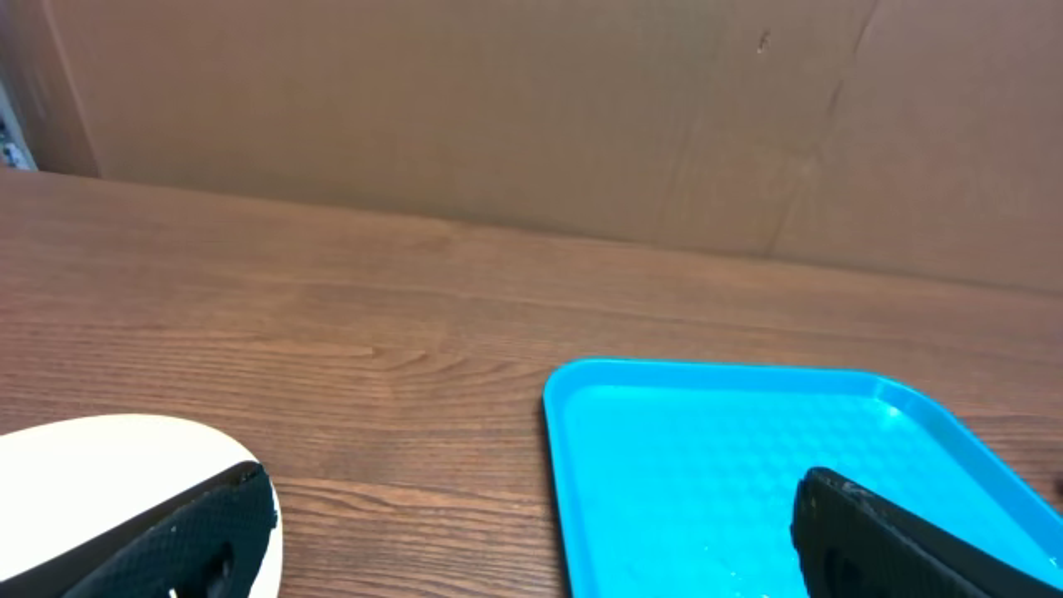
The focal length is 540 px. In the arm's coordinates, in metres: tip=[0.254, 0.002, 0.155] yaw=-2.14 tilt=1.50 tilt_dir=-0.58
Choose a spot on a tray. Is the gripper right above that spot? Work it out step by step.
Tray: at (688, 441)
Going straight down, the gripper lands: below the image
Gap right in the image ≈ 0.128 m
Gap up in the image ≈ 0.193 m
Image right, in the arm's axes = (cos(yaw), sin(yaw)) = (cos(-2.14), sin(-2.14)) = (-0.539, -0.842)
Image up, in the arm's axes = (-sin(yaw), cos(yaw)) = (0.842, -0.539)
Move = gap right × image right + gap up × image up = 0.128 × (-0.539, -0.842) + 0.193 × (0.842, -0.539) = (0.094, -0.212) m
Target = tip + move = (0.254, 0.002) + (0.094, -0.212) = (0.348, -0.210) m
Length of the move = √(0.094² + (-0.212)²) = 0.232 m
Lined up (within 0.02 m)? 0.232 ≥ 0.02, so no
